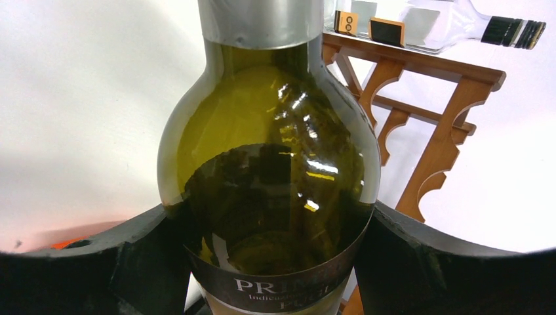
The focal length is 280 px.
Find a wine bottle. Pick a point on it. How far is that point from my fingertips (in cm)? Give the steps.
Where the fingertips would meet: at (273, 190), depth ≈ 15.0 cm
Wine bottle: at (269, 159), depth ≈ 6.5 cm
Forward = object depth - fingertip depth = 6.5 - 15.0 = -8.5 cm
Right of the fingertips ≈ 0.0 cm
Down from the fingertips ≈ -1.7 cm
Straight-line distance = √(forward² + right² + down²) = √((-8.5)² + 0.0² + (-1.7)²) = 8.7 cm
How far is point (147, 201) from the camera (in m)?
0.328
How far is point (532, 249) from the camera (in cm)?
52.5
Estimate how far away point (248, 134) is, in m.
0.064
